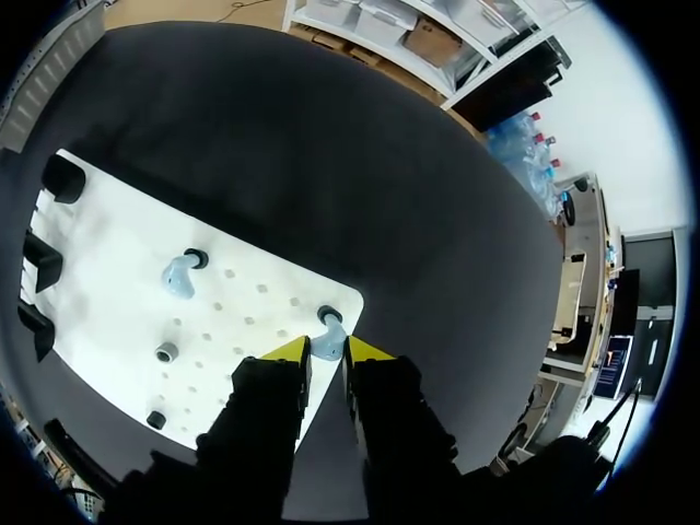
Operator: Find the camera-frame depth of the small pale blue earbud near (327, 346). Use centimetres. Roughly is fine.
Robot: I'd say 10 centimetres.
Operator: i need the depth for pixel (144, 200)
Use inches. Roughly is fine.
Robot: Pixel (144, 200) sits about 4 inches away.
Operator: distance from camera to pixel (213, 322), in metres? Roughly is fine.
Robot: About 0.11 metres from the camera.
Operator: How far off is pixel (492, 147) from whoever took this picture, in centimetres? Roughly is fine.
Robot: Close to 118 centimetres.
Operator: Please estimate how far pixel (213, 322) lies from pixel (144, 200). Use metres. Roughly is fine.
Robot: I'd say 0.09 metres.
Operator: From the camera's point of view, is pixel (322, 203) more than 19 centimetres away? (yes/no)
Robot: No
